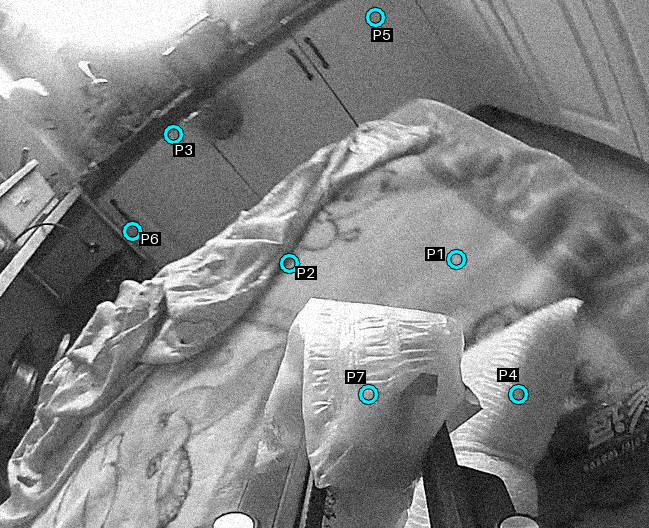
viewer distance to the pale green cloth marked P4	18.3 cm
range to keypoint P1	35.8 cm
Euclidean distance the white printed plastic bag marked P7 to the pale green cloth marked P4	10.9 cm
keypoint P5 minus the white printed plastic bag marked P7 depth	141.1 cm
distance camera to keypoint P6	165.3 cm
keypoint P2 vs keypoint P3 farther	Keypoint P3
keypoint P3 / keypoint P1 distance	140.0 cm
